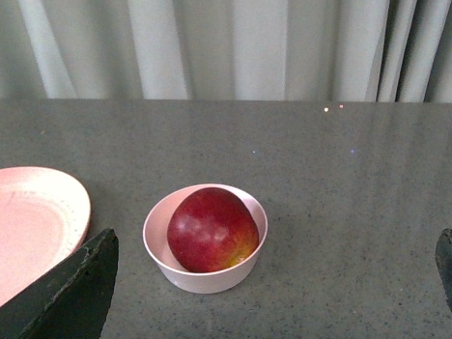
Pick the bigger one in real life: the bowl at x=199, y=283 or the apple.
the bowl

Does the bowl at x=199, y=283 need to move down or up in the image so that it reaches the plate at x=10, y=221?
up

Is it left or right that the plate at x=10, y=221 needs to move in order to be horizontally centred in the image?
right

The apple is the destination. Which way should the plate at x=10, y=221 be pushed: left or right?
right

